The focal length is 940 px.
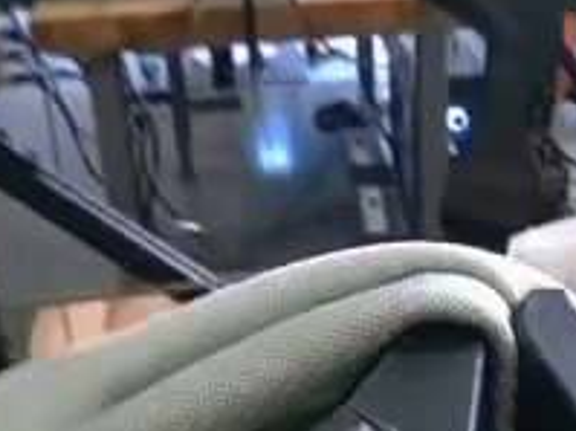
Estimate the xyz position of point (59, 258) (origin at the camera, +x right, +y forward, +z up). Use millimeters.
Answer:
(-551, 2443, -104)

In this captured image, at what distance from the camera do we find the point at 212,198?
2.581 metres

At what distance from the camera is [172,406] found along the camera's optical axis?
9.4 centimetres

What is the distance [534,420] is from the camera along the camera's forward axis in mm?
87

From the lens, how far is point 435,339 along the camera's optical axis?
3.49 inches

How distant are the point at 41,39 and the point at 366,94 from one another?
1.317 m

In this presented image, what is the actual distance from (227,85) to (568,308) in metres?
3.171

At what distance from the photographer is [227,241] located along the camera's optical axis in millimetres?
2350

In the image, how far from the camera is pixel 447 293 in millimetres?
94

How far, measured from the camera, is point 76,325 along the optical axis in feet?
2.488

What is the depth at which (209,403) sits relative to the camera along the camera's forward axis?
0.306 feet

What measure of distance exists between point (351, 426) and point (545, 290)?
39 millimetres

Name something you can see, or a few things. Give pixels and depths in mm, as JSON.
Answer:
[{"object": "pale draped cloth", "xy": [198, 374], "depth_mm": 96}]

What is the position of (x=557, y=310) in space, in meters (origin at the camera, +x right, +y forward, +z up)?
(0.028, 0.096, -0.010)
